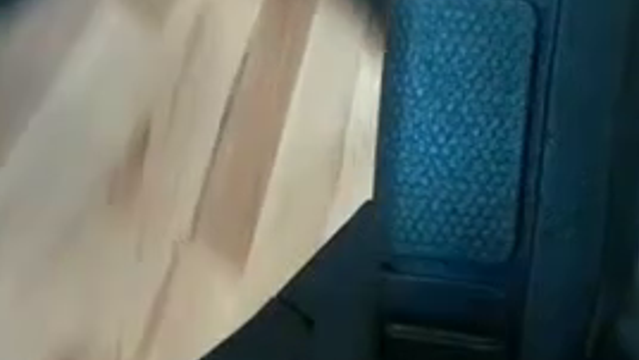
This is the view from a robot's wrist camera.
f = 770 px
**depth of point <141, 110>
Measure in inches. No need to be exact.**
16 inches from the camera.

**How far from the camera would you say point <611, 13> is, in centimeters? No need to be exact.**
Depth: 7 centimeters.

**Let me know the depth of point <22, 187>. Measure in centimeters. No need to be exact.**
It's 34 centimeters away.

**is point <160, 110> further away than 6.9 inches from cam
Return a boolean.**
true

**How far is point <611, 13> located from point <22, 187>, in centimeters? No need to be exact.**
Close to 31 centimeters.

